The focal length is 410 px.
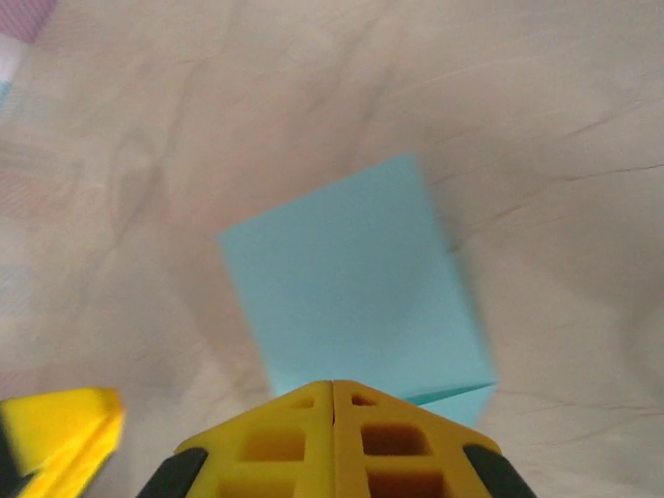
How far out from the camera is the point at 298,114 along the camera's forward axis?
0.24 meters

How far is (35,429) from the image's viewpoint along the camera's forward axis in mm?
176

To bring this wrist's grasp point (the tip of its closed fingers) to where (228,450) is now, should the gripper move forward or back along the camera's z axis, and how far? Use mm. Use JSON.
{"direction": "back", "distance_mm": 29}

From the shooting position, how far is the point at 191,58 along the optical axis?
30.7 cm

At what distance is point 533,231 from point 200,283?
211 mm

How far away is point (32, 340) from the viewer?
0.47 m

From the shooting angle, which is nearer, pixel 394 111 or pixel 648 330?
pixel 648 330

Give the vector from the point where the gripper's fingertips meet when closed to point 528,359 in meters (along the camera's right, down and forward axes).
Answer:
(0.076, 0.007, 0.063)

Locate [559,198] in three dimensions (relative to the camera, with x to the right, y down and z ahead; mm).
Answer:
(88, -20, 153)

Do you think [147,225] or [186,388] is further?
[147,225]

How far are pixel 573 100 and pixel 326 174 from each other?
0.12 metres

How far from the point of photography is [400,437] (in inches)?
2.81

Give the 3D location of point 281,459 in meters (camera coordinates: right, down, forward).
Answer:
(-0.008, 0.038, 0.073)

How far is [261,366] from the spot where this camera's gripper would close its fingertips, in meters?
0.16

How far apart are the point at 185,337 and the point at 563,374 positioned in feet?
0.77

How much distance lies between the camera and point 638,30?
0.14m

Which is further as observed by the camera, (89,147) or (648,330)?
(89,147)

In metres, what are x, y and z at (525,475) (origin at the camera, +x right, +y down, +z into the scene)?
(0.076, 0.086, 0.154)

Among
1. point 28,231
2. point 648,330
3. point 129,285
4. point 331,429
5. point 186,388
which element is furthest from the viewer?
point 28,231

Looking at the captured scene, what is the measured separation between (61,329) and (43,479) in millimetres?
289

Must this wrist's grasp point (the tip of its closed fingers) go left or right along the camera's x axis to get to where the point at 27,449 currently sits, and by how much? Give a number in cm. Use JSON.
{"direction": "left", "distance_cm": 12.7}

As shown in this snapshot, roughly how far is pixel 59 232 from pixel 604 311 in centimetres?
48.9

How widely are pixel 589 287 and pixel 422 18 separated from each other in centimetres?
14.1

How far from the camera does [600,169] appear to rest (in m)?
0.15

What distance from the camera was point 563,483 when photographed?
0.481 feet

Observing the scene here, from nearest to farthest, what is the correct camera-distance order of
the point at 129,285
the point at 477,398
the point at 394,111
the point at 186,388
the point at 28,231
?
the point at 477,398
the point at 394,111
the point at 186,388
the point at 129,285
the point at 28,231

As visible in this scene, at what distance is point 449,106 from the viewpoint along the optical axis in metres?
0.18
